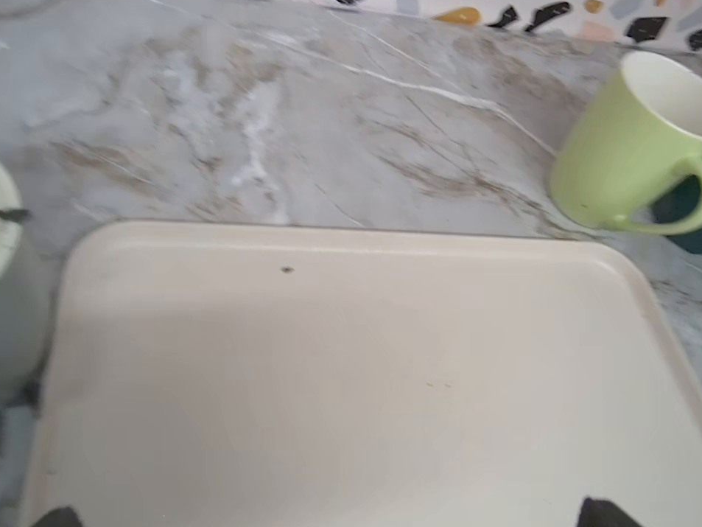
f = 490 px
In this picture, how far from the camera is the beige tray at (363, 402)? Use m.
0.268 meters
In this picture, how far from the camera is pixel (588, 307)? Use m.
0.352 meters
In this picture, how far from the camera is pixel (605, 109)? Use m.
0.343 meters
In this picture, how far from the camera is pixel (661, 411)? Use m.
0.324 meters
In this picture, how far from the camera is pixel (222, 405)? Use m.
0.245 meters
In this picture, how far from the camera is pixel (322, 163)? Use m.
0.354 meters
